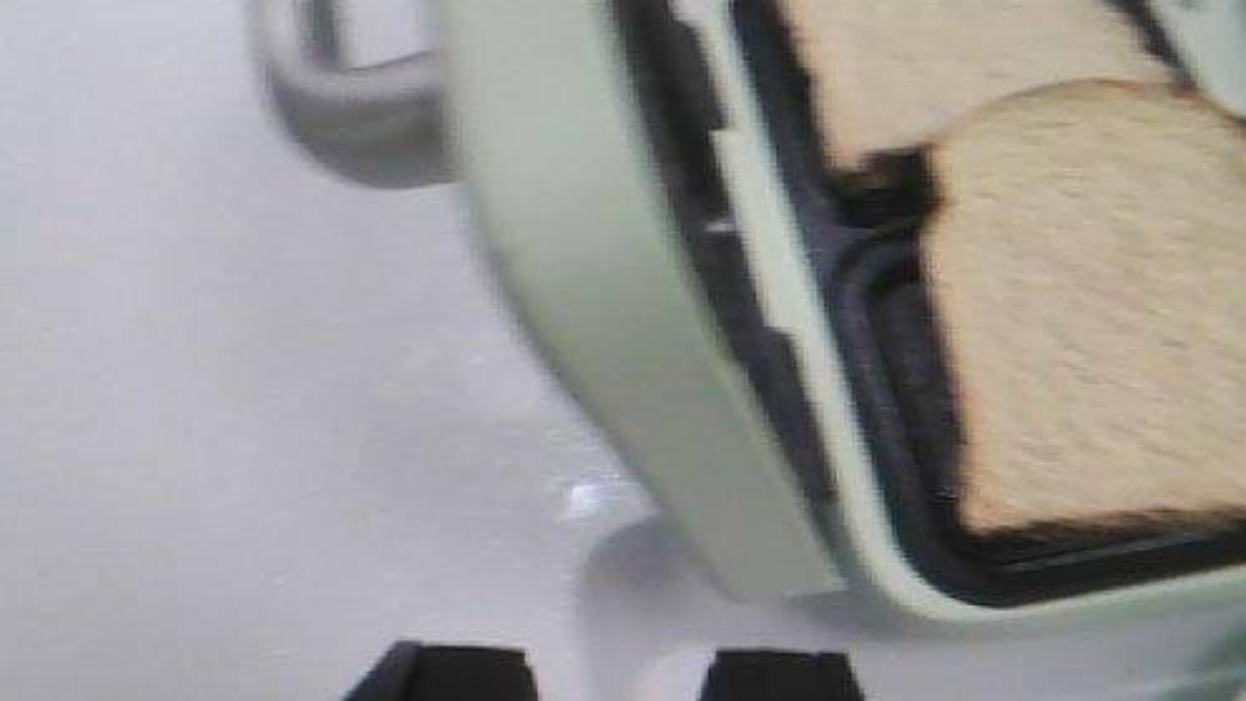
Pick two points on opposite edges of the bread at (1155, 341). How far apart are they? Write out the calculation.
Actual size ≈ 12.0 cm
Opposite edges: (1118, 87), (1183, 524)
Size in pixels = √((1183 - 1118)² + (524 - 87)²) = 442 px
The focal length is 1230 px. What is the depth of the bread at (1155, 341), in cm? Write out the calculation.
Distance = focal length × actual size / size in pixels = 1230 × 12.0 / 442 = 33.4 cm
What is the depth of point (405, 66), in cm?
21.6
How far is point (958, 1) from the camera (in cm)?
36.7
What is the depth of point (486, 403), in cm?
45.5
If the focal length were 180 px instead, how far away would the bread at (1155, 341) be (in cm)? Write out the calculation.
Distance = focal length × actual size / size in pixels = 180 × 12.0 / 442 = 4.9 cm
